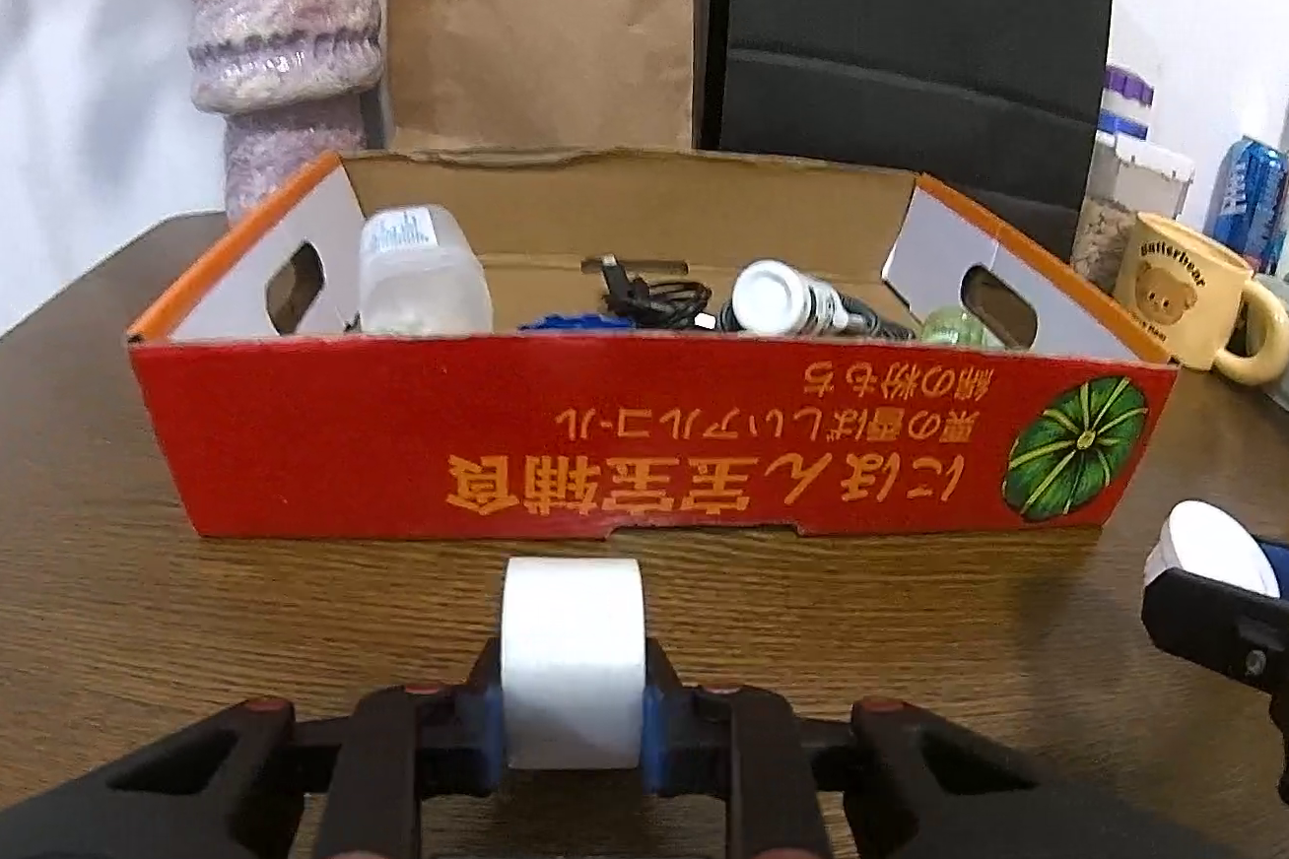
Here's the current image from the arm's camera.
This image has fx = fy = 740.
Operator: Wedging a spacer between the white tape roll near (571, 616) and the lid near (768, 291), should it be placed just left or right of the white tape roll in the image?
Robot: right
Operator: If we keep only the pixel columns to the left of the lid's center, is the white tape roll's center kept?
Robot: yes
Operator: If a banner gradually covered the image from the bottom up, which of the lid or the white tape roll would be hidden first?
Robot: the white tape roll
